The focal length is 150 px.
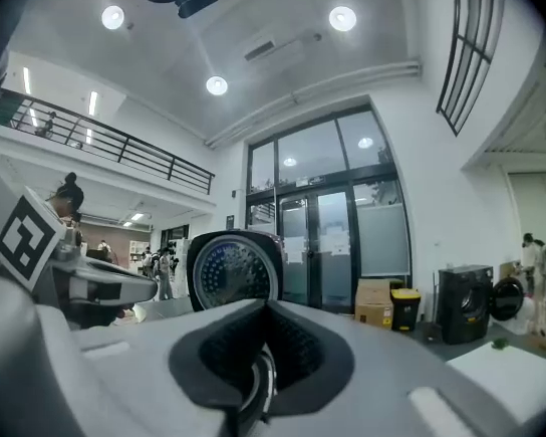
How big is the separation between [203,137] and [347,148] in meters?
4.215

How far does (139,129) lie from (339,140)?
471.6cm

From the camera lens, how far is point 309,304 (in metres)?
2.726

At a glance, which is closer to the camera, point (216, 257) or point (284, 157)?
point (216, 257)

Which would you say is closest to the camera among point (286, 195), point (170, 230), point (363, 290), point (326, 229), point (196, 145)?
point (363, 290)

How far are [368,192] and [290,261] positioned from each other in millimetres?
2087

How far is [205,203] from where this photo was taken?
3945mm

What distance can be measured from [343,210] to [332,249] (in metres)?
0.779

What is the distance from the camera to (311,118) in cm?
344.7

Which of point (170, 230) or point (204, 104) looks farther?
point (170, 230)

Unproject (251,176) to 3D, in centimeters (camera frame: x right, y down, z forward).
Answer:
(-60.2, -119.1, 417.6)

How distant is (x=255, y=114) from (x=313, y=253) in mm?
3719

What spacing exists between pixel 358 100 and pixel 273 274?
14.114 ft

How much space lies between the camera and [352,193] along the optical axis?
2740 millimetres

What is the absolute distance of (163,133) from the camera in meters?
3.196

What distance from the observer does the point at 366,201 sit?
2595mm

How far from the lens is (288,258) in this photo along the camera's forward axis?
3163 mm

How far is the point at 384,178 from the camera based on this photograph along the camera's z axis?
247.8cm

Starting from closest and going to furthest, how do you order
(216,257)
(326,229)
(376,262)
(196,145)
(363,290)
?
(216,257)
(363,290)
(376,262)
(326,229)
(196,145)

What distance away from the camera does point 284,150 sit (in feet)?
12.417

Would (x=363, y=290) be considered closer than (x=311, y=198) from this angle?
Yes

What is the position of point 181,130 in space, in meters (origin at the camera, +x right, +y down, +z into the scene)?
(-2.655, -2.628, 3.700)

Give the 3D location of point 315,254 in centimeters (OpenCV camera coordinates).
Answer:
(84.5, 70.8, 288.6)
